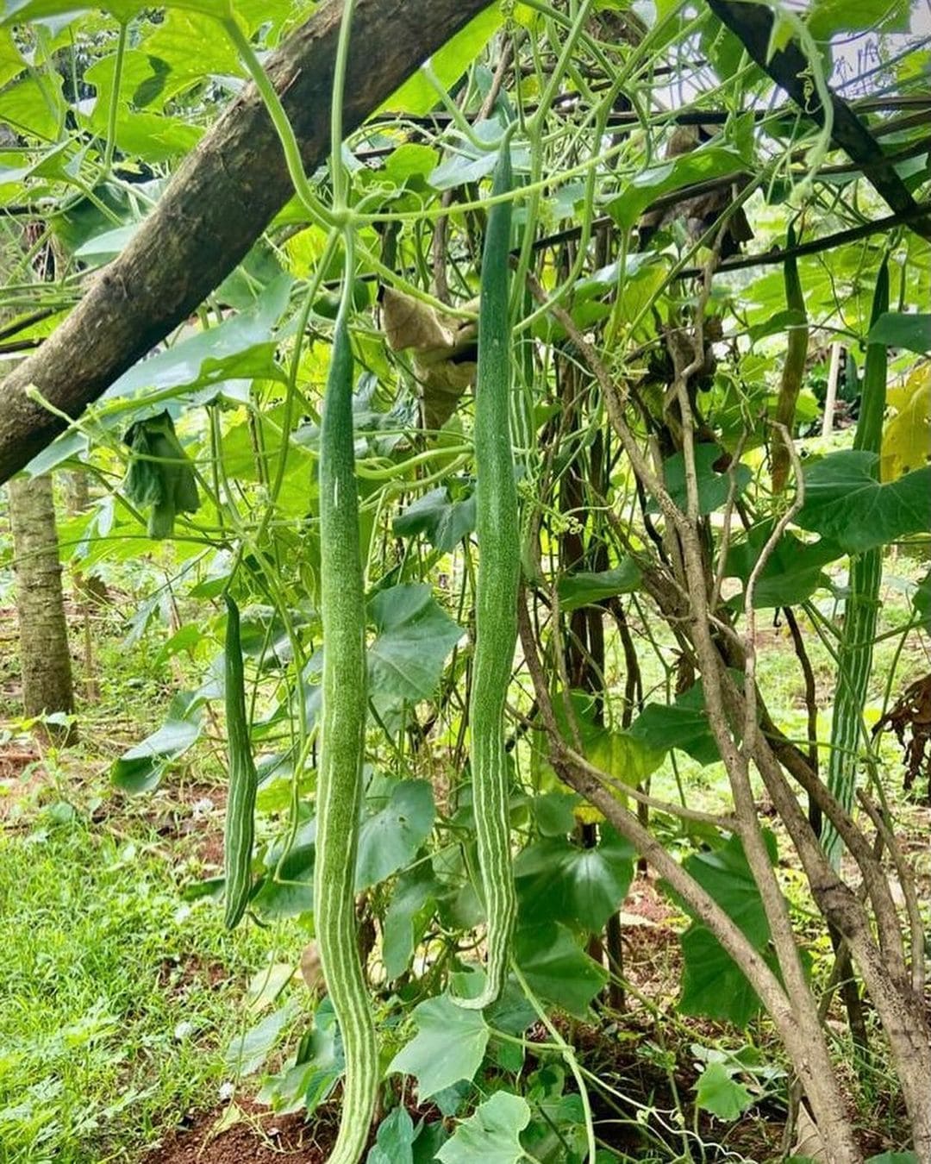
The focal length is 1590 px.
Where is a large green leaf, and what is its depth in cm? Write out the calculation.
Position in the image: (704, 948)
Edges: (715, 1017), (734, 838)
Size in the image = √((734 − 715)² + (1017 − 838)²) = 180 px
Actual size ≈ 22.4 cm
Depth = focal length × actual size ÷ size in the image = 1590 × 22.4 ÷ 180 = 197.9 cm
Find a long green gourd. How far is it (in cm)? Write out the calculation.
Position in the image: (497, 592)
Edges: (485, 1006), (502, 145)
Size in the image = √((502 − 485)² + (1006 − 145)²) = 861 px
Actual size ≈ 72.7 cm
Depth = focal length × actual size ÷ size in the image = 1590 × 72.7 ÷ 861 = 134.3 cm
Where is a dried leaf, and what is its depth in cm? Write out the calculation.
Position in the image: (432, 351)
Edges: (402, 291), (455, 409)
Size in the image = √((455 − 402)² + (409 − 291)²) = 129 px
Actual size ≈ 14.4 cm
Depth = focal length × actual size ÷ size in the image = 1590 × 14.4 ÷ 129 = 177.5 cm
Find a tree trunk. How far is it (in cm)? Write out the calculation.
Position in the image: (40, 599)
Edges: (28, 478), (65, 737)
Size in the image = √((65 − 28)² + (737 − 478)²) = 262 px
Actual size ≈ 73.4 cm
Depth = focal length × actual size ÷ size in the image = 1590 × 73.4 ÷ 262 = 445.4 cm
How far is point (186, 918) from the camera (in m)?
3.18
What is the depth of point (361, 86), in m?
1.32
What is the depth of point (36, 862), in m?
3.55
